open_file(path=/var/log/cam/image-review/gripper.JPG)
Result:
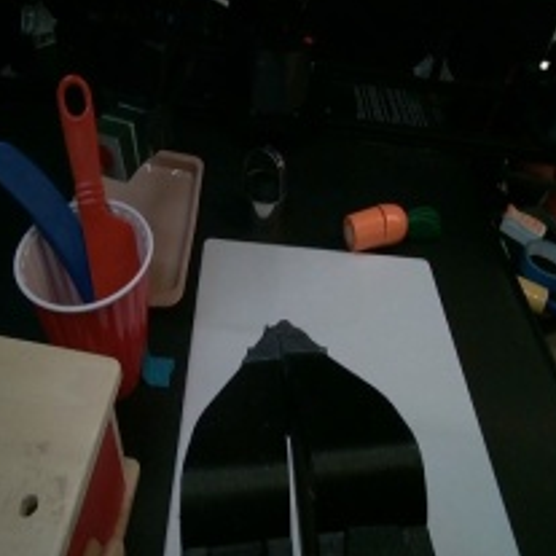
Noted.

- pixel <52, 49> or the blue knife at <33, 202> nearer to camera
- The blue knife at <33, 202>
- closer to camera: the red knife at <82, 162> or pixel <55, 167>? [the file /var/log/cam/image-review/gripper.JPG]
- The red knife at <82, 162>
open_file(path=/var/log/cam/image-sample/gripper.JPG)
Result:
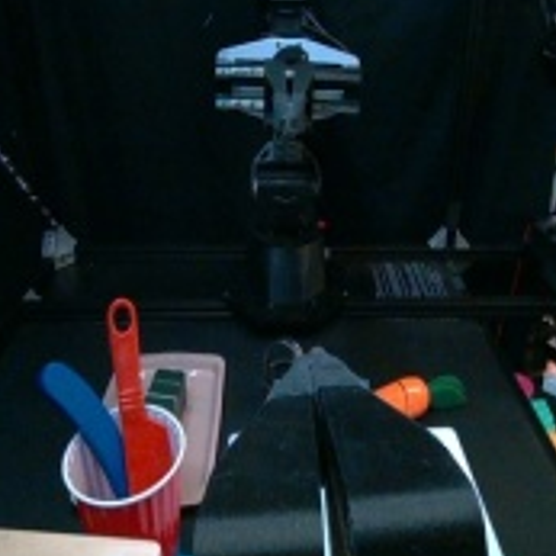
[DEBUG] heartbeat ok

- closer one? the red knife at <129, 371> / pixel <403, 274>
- The red knife at <129, 371>
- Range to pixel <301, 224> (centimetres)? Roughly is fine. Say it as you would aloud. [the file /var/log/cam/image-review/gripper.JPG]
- Fifty-three centimetres
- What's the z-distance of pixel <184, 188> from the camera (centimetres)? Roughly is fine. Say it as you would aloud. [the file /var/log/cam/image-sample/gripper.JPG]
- Ninety-eight centimetres
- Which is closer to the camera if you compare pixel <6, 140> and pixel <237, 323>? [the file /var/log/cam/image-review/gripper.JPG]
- Pixel <237, 323>
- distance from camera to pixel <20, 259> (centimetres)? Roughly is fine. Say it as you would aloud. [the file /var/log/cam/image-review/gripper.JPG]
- Thirty centimetres
